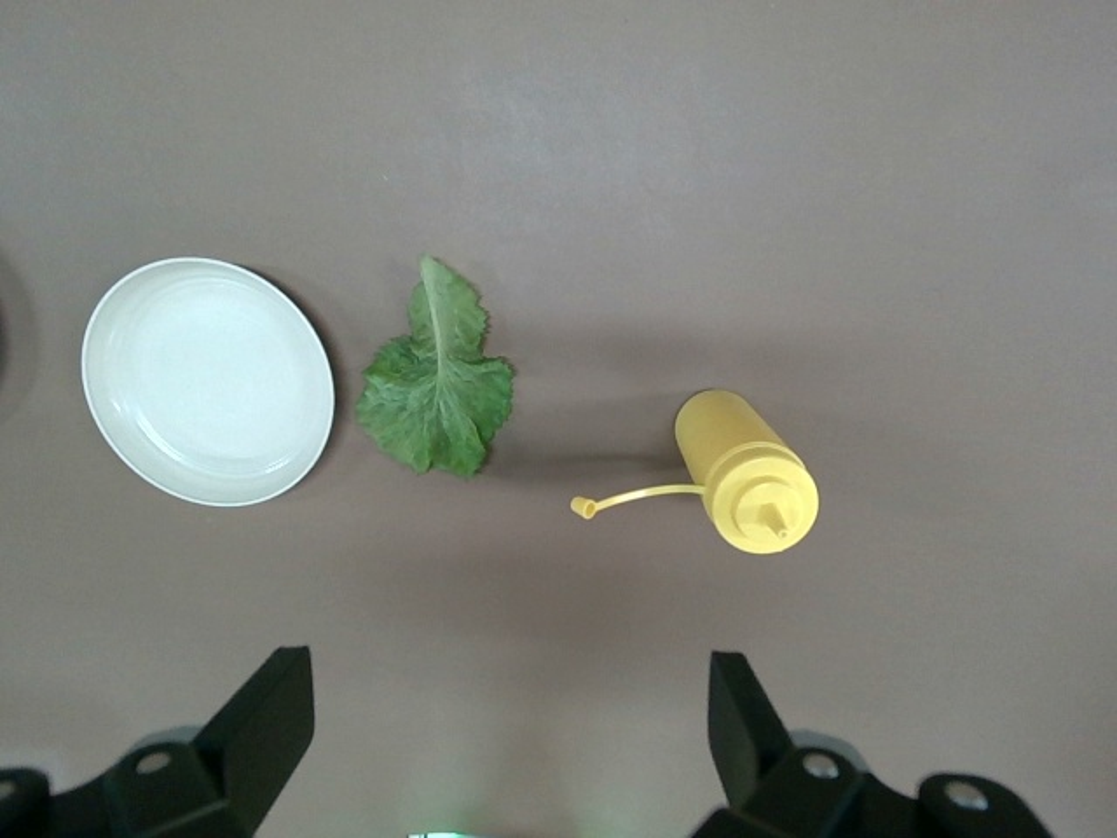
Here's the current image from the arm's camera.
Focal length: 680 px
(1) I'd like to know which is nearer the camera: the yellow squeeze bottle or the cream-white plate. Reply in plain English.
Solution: I'd say the yellow squeeze bottle.
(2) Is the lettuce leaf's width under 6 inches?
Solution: Yes
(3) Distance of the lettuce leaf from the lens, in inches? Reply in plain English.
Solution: Roughly 20.6 inches.
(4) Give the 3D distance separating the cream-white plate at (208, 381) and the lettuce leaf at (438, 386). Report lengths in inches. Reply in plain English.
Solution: That's roughly 7.6 inches.
